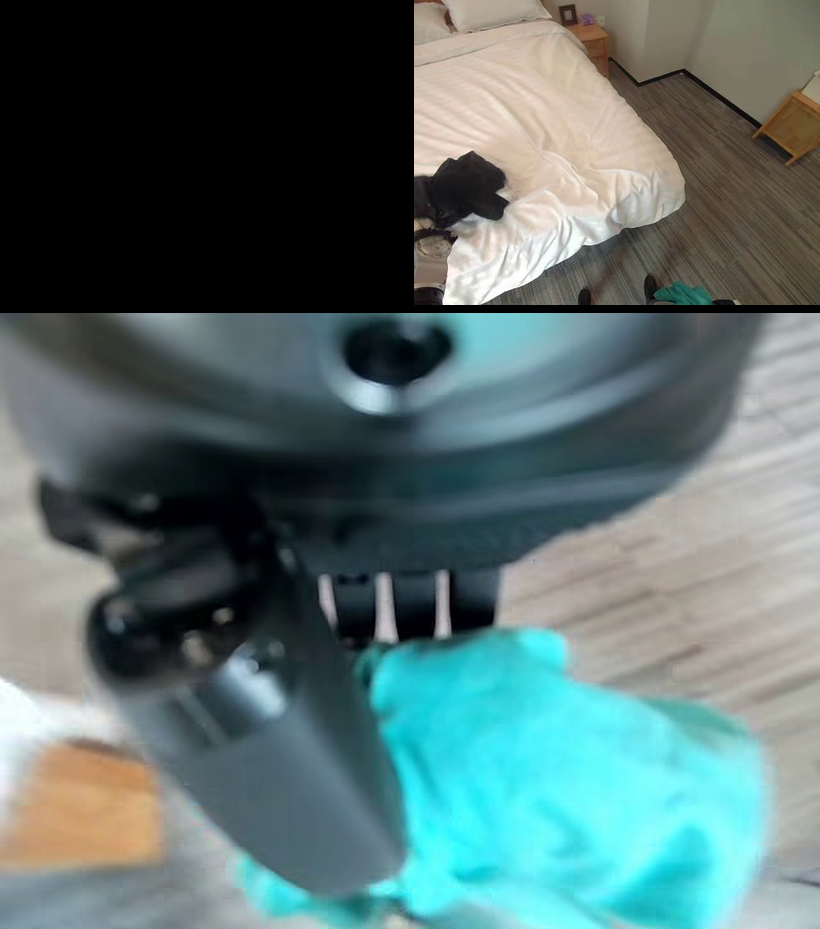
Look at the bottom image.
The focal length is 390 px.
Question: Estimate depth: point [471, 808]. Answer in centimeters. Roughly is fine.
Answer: 10 cm

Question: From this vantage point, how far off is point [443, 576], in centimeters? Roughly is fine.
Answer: 13 cm

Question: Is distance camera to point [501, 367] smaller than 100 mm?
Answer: yes

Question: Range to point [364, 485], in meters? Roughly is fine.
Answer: 0.05 m

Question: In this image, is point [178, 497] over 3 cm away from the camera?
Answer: yes

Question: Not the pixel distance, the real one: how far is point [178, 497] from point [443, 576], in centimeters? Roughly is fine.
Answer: 8 cm

